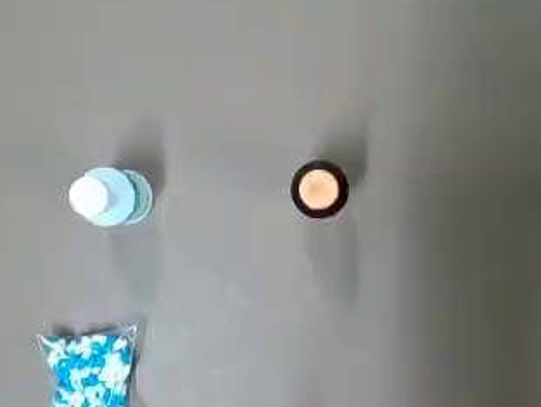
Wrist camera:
How far does the point at column 113, row 149 lie from the point of view of this shot? Reply in plain English. -> It's roughly 61.2cm from the lens.
At which pixel can you see the table, and how far away, in cm? -> column 287, row 38, 59.8cm
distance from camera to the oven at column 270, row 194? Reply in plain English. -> There isn't an oven in this view.
